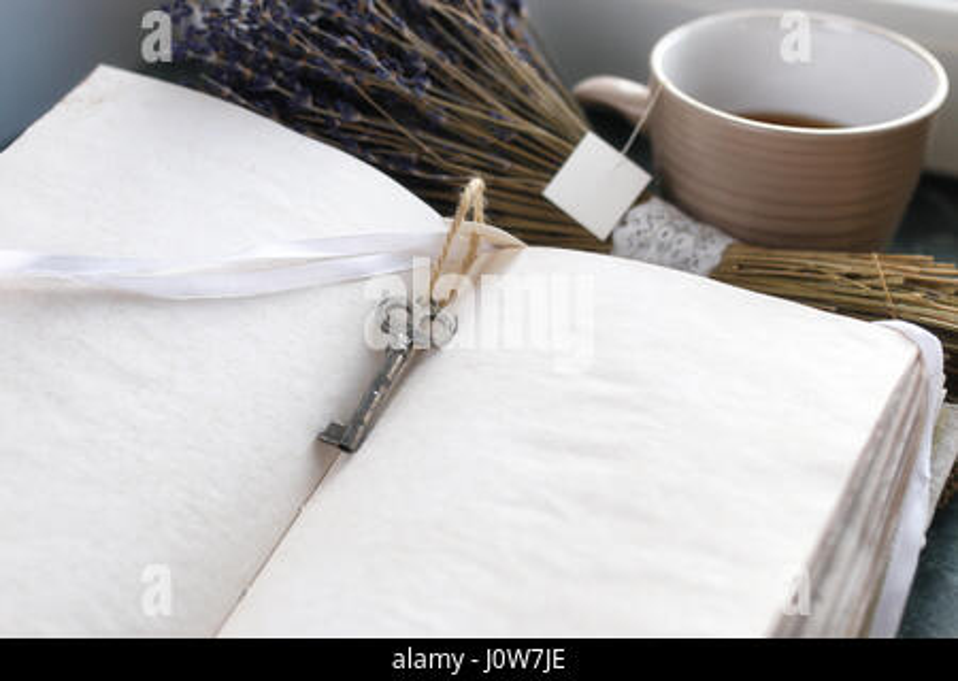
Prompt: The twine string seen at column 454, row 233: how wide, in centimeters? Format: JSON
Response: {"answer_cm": 0.9}

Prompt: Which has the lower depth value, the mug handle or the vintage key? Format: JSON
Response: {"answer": "vintage key"}

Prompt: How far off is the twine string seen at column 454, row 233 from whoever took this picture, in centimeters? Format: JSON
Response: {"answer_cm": 41.5}

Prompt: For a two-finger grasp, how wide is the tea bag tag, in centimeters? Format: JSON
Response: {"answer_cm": 2.4}

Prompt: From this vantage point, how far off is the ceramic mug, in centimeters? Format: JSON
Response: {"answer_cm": 46.8}

